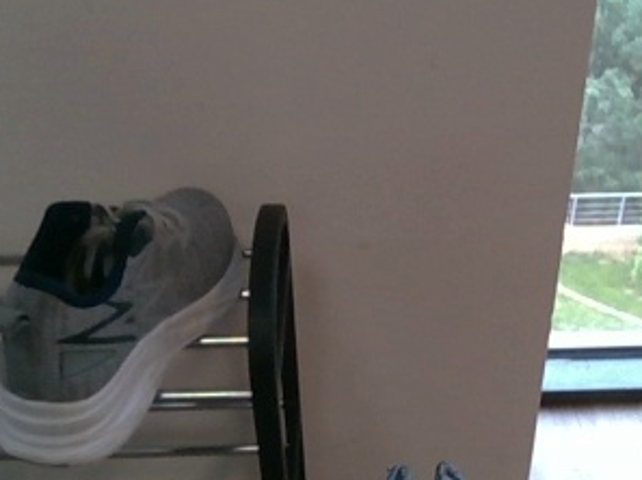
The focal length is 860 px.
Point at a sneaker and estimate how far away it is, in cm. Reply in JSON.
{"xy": [117, 288], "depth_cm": 48.3}
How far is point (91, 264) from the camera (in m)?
0.505
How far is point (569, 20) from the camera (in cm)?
58.8
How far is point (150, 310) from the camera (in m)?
0.513
